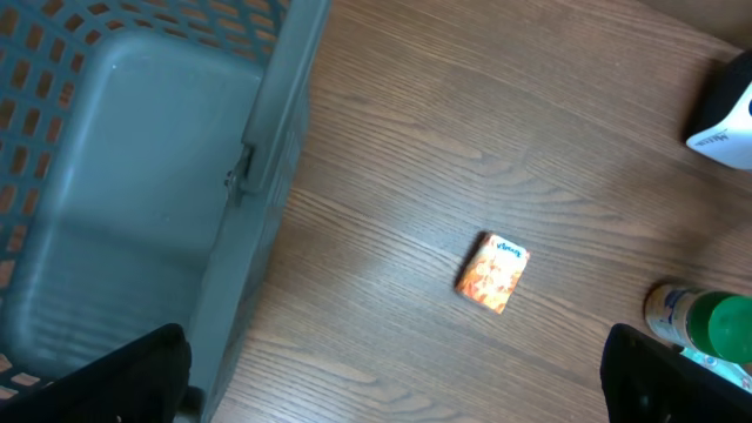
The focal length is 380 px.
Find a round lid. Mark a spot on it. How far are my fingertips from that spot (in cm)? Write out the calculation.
Where the fingertips would meet: pixel (374, 347), depth: about 9.5 cm
Round lid: pixel (730, 324), depth: about 36.4 cm
Ahead = object depth - fingertip depth = 36.4 - 9.5 = 26.9 cm
Right of the fingertips: about 34.1 cm
Down from the fingertips: about 7.5 cm
Total distance = sqrt(ahead^2 + right^2 + down^2) = sqrt(26.9^2 + 34.1^2 + 7.5^2) = 44.1 cm
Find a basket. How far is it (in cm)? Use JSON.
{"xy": [155, 86], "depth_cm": 40.7}
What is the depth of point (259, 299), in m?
0.422
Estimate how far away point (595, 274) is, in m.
0.447
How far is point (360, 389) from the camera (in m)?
0.424
